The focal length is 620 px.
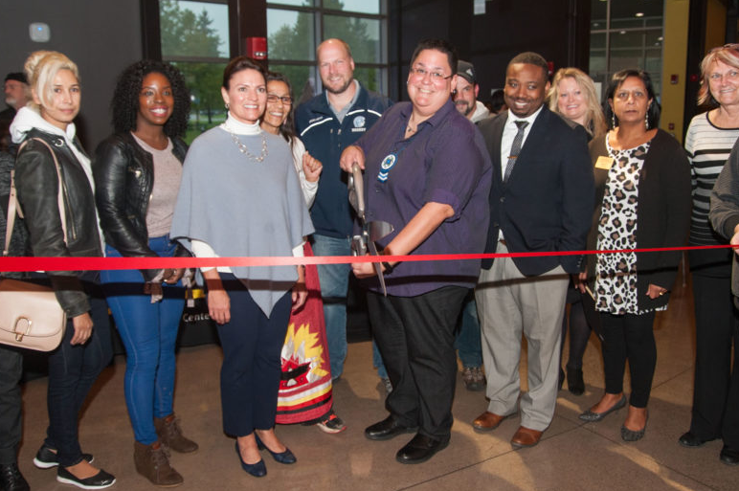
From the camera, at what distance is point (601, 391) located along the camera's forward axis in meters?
3.67

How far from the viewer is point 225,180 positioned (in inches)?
94.7

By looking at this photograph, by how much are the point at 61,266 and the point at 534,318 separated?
202 centimetres

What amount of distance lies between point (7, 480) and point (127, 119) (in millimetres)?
1533

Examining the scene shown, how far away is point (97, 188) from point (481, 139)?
157 centimetres

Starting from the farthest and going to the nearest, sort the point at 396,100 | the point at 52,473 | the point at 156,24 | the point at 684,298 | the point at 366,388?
the point at 396,100, the point at 156,24, the point at 684,298, the point at 366,388, the point at 52,473

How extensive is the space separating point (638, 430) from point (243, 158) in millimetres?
2244

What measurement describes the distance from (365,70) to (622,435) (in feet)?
32.2

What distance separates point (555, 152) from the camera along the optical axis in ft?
9.01

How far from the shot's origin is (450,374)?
280 cm

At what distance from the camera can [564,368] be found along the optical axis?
3953 mm

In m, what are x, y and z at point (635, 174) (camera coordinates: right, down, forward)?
(1.21, -0.33, 2.85)

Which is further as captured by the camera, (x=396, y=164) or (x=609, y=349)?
(x=609, y=349)

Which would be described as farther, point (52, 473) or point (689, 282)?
point (689, 282)

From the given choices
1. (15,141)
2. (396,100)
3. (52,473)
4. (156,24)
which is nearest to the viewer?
(15,141)

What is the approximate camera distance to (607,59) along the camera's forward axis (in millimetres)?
13897

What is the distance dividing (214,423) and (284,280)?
1129mm

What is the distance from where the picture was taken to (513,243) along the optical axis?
2.85 metres

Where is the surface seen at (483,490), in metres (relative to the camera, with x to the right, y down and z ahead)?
(0.47, 1.01, 2.59)

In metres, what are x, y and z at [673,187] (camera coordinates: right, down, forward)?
(1.34, -0.26, 2.77)

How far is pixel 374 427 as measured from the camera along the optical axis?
3087 millimetres

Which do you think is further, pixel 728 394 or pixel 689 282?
pixel 689 282

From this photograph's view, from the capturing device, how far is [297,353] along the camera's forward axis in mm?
3022
